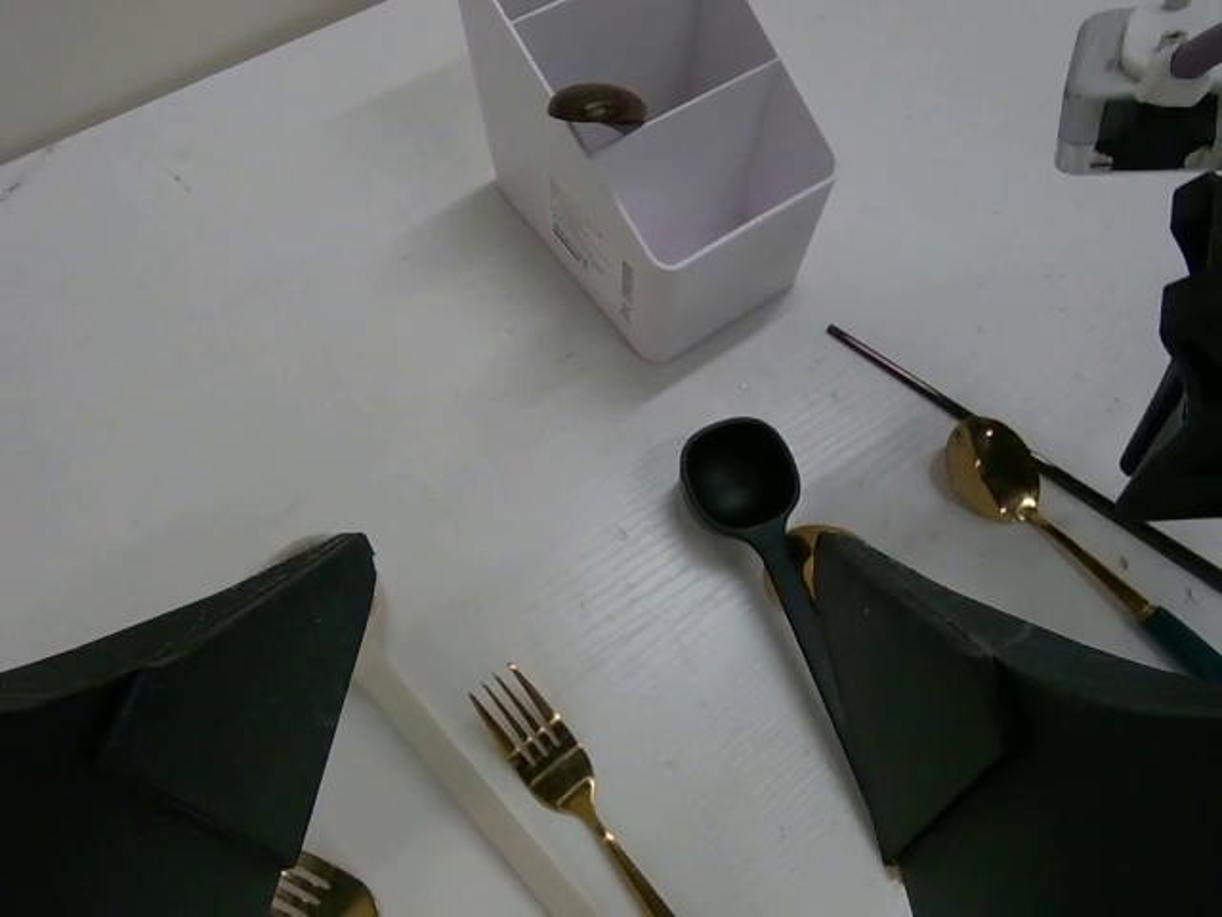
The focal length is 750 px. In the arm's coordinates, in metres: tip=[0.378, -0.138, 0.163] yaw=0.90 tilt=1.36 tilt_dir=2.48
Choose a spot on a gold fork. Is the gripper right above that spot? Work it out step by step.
Gold fork: pixel (548, 759)
Going straight down, the gripper lands at: (606, 689)
Offset right in the image ≈ -0.020 m
Offset up in the image ≈ -0.025 m
Image right, in the arm's axes = (cos(yaw), sin(yaw)) = (cos(0.90), sin(0.90)) = (0.622, 0.783)
Image up, in the arm's axes = (-sin(yaw), cos(yaw)) = (-0.783, 0.622)
Move = offset right * image right + offset up * image up = -0.020 * (0.622, 0.783) + (-0.025) * (-0.783, 0.622) = (0.007, -0.031) m
Goal = tip + move = (0.378, -0.138) + (0.007, -0.031) = (0.385, -0.169) m
Distance to move = sqrt(0.007^2 + (-0.031)^2) = 0.032 m
Lined up (within 0.02 m)? 0.032 >= 0.02, so no
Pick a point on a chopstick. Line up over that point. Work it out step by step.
Chopstick: pixel (1190, 562)
Going straight down, the gripper lands at: (606, 689)
Offset right in the image ≈ 0.241 m
Offset up in the image ≈ 0.051 m
Image right, in the arm's axes = (cos(yaw), sin(yaw)) = (cos(0.90), sin(0.90)) = (0.622, 0.783)
Image up, in the arm's axes = (-sin(yaw), cos(yaw)) = (-0.783, 0.622)
Move = offset right * image right + offset up * image up = 0.241 * (0.622, 0.783) + 0.051 * (-0.783, 0.622) = (0.110, 0.220) m
Goal = tip + move = (0.378, -0.138) + (0.110, 0.220) = (0.488, 0.082) m
Distance to move = sqrt(0.110^2 + 0.220^2) = 0.246 m
Lined up before moving (within 0.02 m)? 0.246 >= 0.02, so no
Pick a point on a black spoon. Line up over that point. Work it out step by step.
Black spoon: pixel (587, 104)
Going straight down, the gripper lands at: (606, 689)
Offset right in the image ≈ -0.004 m
Offset up in the image ≈ 0.164 m
Image right, in the arm's axes = (cos(yaw), sin(yaw)) = (cos(0.90), sin(0.90)) = (0.622, 0.783)
Image up, in the arm's axes = (-sin(yaw), cos(yaw)) = (-0.783, 0.622)
Move = offset right * image right + offset up * image up = -0.004 * (0.622, 0.783) + 0.164 * (-0.783, 0.622) = (-0.131, 0.099) m
Goal = tip + move = (0.378, -0.138) + (-0.131, 0.099) = (0.247, -0.039) m
Distance to move = sqrt((-0.131)^2 + 0.099^2) = 0.164 m
Lined up before moving (within 0.02 m)? 0.164 >= 0.02, so no
